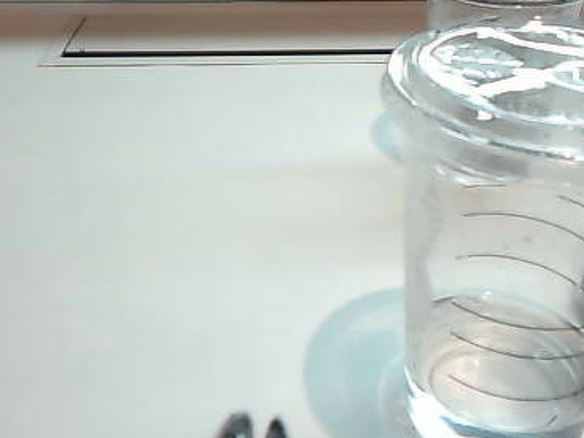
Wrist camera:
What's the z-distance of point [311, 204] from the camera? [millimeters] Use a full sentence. From the viewpoint of this photo, point [311, 204] is 411 millimeters away.
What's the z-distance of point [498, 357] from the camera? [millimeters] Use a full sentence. From the viewpoint of this photo, point [498, 357] is 222 millimeters away.
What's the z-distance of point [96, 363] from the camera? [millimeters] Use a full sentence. From the viewpoint of this photo, point [96, 363] is 317 millimeters away.
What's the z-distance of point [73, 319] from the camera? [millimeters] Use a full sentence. From the viewpoint of this photo, point [73, 319] is 339 millimeters away.
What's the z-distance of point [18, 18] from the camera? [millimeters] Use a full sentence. From the viewpoint of this photo, point [18, 18] is 659 millimeters away.
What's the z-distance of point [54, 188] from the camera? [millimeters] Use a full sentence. From the viewpoint of this photo, point [54, 188] is 428 millimeters away.
